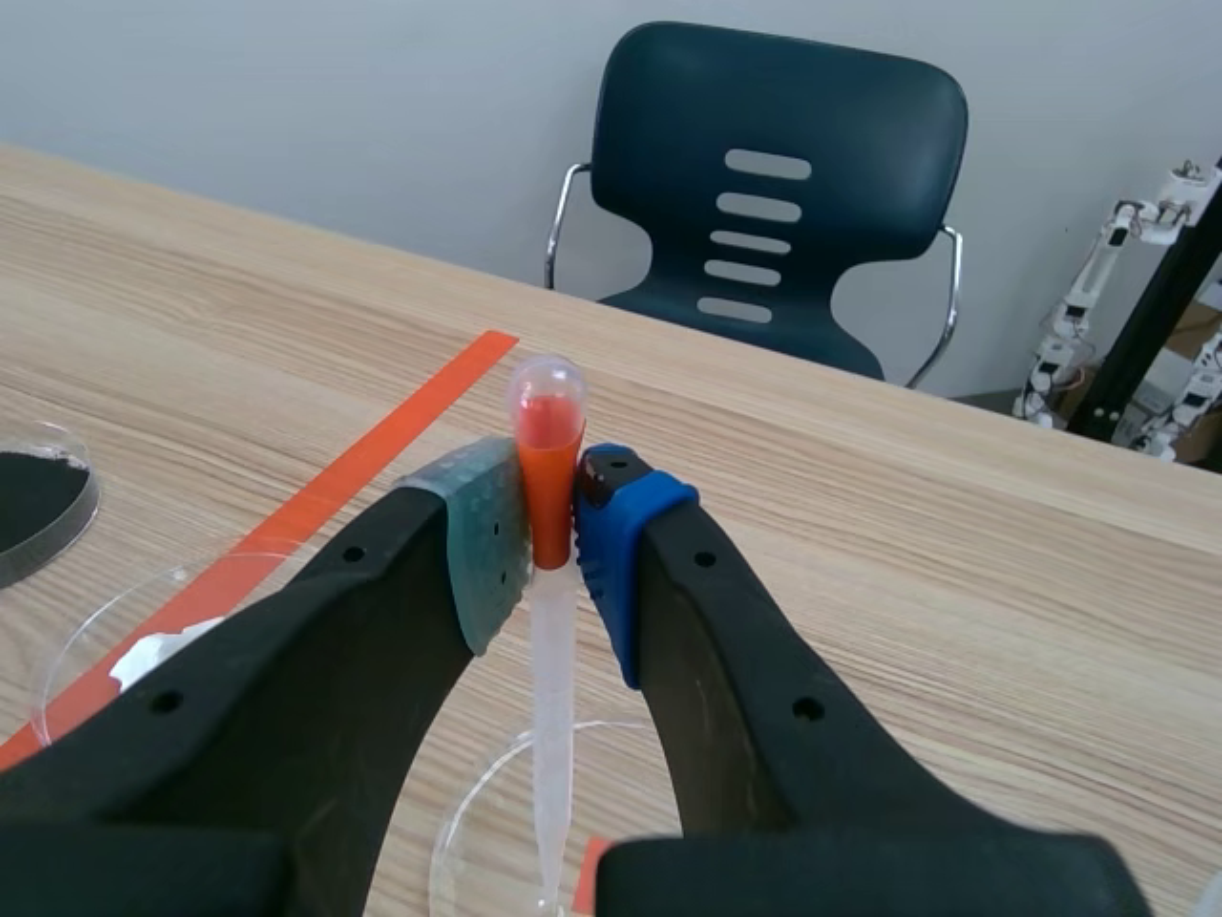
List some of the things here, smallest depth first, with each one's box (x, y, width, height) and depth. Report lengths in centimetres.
- clear petri dish: [430, 718, 252, 199]; 19.4 cm
- white powder: [109, 617, 114, 75]; 21.4 cm
- clear petri dish: [31, 548, 282, 197]; 22.0 cm
- orange tape strip: [0, 331, 517, 439]; 25.2 cm
- black powder: [0, 451, 88, 103]; 27.5 cm
- clear petri dish: [0, 420, 99, 168]; 27.9 cm
- dark blue chair: [544, 23, 424, 365]; 95.3 cm

